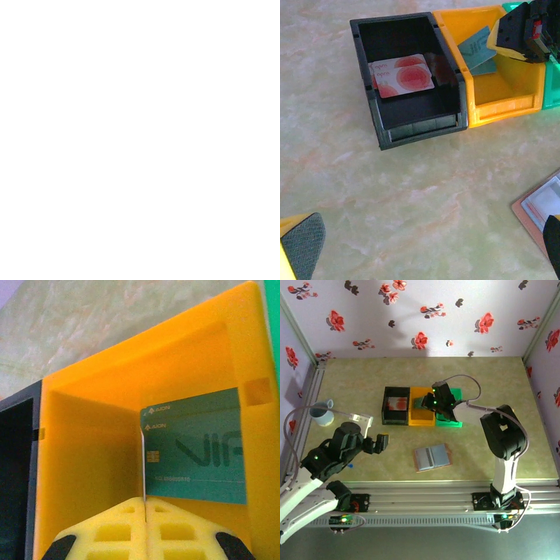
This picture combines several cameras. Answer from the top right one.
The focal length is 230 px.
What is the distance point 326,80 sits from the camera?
368mm

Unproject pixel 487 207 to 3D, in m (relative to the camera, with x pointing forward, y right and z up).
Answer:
(0.289, 0.086, -0.087)

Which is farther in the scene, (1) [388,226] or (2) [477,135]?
(2) [477,135]

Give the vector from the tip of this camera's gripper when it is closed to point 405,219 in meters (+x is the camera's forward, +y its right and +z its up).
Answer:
(0.183, -0.024, -0.067)

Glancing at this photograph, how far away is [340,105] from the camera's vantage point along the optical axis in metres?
0.348

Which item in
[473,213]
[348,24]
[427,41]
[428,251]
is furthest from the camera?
[348,24]

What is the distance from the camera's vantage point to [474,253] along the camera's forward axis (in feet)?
0.867

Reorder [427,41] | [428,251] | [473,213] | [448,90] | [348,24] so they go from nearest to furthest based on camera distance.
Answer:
1. [428,251]
2. [473,213]
3. [448,90]
4. [427,41]
5. [348,24]

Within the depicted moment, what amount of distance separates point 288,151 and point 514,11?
1.128 ft

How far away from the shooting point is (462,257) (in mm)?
261

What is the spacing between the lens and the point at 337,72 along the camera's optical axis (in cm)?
37.6

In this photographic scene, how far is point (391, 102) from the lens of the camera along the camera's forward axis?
346 mm

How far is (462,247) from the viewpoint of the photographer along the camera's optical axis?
0.875 ft

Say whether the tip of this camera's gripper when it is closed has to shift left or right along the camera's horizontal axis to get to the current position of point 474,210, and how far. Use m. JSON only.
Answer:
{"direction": "right", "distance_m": 0.063}

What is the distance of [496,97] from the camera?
1.209ft

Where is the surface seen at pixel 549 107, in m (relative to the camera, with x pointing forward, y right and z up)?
(0.334, 0.195, 0.050)

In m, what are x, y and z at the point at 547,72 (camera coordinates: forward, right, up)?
(0.309, 0.177, 0.095)

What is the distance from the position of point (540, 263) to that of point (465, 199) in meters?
0.113

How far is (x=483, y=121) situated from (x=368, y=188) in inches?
6.98

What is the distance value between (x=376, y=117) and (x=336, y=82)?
141mm

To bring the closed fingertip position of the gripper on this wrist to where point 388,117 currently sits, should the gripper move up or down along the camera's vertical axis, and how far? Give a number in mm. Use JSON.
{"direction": "up", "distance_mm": 61}

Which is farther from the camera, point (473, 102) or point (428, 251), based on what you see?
point (473, 102)

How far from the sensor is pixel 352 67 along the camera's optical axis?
1.259 ft

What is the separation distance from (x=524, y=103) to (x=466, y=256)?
0.220 metres

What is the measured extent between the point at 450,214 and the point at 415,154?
0.300 ft

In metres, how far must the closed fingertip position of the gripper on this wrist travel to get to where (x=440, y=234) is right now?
0.197

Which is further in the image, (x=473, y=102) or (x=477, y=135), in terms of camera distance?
(x=477, y=135)
